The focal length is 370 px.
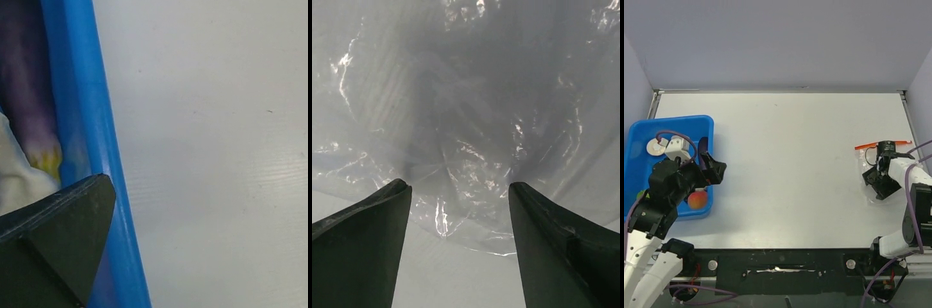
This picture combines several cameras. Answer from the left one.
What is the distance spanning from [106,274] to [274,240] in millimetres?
206

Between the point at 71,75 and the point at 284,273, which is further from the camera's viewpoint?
the point at 284,273

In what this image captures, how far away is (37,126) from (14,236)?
0.781 ft

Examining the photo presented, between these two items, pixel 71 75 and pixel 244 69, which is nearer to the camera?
pixel 71 75

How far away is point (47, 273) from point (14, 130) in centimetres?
23.4

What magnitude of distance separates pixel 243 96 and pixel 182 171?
4.49 inches

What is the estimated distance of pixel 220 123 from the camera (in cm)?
39.1

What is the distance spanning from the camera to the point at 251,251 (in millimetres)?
365

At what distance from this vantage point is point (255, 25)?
431mm

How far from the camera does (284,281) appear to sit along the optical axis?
0.365 meters

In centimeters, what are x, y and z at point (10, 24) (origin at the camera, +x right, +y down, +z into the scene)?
(-11.1, -10.3, 32.0)

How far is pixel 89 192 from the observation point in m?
0.132

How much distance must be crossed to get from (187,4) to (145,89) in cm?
11.9

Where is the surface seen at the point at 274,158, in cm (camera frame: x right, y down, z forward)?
(13.3, 0.5, 39.5)

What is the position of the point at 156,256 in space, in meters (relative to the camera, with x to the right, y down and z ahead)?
(0.004, 0.093, 0.346)

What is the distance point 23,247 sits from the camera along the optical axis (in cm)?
9.6

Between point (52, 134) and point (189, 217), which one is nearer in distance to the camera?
point (52, 134)

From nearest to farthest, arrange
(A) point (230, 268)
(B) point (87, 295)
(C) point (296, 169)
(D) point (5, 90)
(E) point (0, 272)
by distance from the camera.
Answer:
1. (E) point (0, 272)
2. (B) point (87, 295)
3. (D) point (5, 90)
4. (A) point (230, 268)
5. (C) point (296, 169)

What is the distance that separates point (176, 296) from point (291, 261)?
4.90 inches

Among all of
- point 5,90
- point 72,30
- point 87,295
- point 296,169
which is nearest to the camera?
point 87,295

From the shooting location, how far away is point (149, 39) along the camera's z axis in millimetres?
396

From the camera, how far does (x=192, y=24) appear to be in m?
0.412

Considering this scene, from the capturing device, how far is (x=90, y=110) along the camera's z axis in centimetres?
23.6
